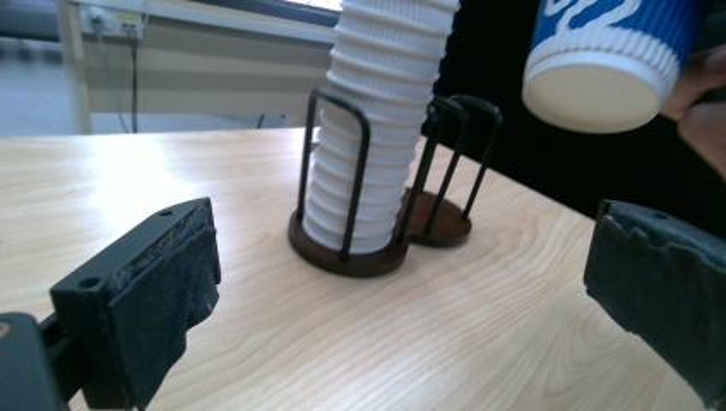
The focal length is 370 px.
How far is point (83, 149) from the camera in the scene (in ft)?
1.242

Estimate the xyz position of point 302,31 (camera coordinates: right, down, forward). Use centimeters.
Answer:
(-26.6, -76.0, 161.7)

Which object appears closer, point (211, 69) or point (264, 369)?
point (264, 369)

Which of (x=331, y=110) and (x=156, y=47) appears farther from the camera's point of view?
(x=156, y=47)

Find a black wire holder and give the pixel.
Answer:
(351, 259)

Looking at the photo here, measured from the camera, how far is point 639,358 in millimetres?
277

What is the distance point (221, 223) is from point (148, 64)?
130.9 centimetres

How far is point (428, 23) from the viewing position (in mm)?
226

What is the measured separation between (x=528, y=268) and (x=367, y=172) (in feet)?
0.667

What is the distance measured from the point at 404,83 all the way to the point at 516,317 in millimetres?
197

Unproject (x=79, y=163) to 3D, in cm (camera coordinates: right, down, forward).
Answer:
(-27.1, -4.0, 35.2)

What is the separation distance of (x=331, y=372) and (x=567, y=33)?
0.205 meters

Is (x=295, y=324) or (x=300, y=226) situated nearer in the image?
(x=295, y=324)

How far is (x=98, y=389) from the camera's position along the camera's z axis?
0.060 m

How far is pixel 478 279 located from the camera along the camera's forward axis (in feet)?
1.068

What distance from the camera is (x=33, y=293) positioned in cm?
21.5

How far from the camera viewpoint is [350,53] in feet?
0.791

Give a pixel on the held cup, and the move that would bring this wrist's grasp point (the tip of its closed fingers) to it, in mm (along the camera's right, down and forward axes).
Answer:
(606, 59), offset (85, -59, 31)

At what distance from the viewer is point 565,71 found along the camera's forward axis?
15.4 cm
